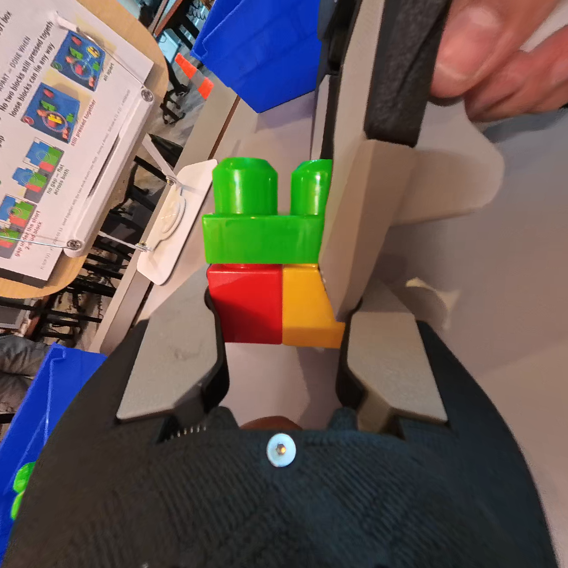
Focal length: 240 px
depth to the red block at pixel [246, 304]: 103 millimeters
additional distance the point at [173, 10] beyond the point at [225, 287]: 1899 millimeters
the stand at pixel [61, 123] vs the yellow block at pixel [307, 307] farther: the stand
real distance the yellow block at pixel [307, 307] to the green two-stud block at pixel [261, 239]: 35 millimeters
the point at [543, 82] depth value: 85 millimeters
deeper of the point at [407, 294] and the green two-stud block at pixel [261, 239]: the point at [407, 294]
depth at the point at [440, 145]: 77 millimeters
